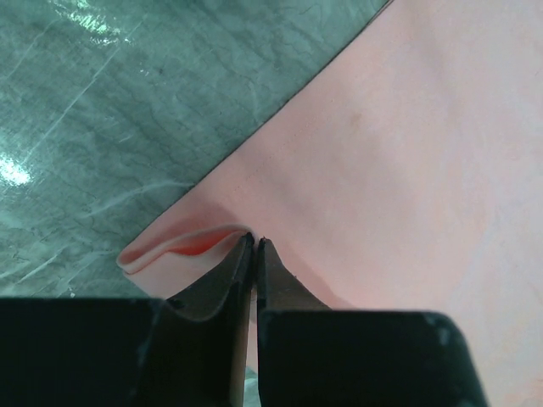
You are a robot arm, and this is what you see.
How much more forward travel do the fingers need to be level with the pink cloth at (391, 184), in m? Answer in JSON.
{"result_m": 0.085}

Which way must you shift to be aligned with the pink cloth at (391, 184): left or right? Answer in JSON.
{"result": "right"}

